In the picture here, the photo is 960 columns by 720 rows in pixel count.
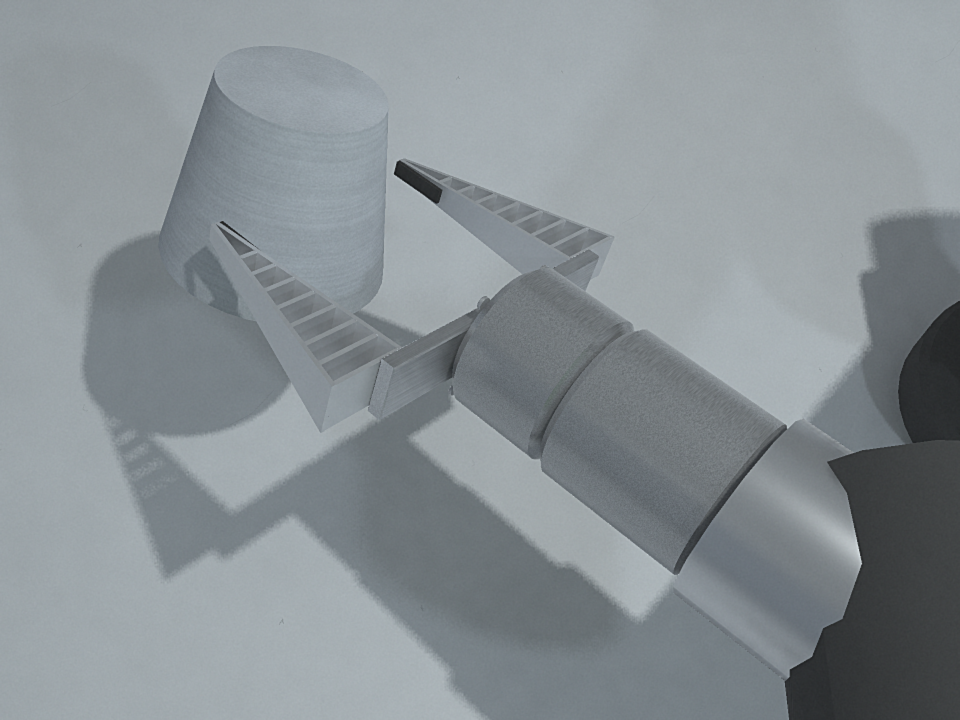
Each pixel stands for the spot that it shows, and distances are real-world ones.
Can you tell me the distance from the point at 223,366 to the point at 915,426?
1.179 feet

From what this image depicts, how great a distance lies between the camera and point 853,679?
27.8cm

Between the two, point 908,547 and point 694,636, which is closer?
point 908,547

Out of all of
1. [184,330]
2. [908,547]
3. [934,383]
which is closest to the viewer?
[908,547]

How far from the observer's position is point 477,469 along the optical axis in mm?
535

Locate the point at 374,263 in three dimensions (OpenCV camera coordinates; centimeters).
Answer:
(-4.2, -3.8, 41.8)

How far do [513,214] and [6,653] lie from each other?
306 millimetres

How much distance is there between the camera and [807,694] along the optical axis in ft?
0.960

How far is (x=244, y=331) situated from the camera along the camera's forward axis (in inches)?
22.40

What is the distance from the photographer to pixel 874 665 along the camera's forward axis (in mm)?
275

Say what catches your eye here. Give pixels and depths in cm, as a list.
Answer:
- cup (284, 176): 37.0 cm

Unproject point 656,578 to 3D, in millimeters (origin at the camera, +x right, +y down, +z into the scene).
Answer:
(85, 105, 510)

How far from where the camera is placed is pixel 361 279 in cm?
41.2

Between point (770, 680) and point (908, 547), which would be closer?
point (908, 547)

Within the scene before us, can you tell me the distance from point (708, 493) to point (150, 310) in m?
0.367

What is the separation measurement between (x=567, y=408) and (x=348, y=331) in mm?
74

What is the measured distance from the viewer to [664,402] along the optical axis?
12.58 inches

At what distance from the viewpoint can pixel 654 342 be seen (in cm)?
33.8
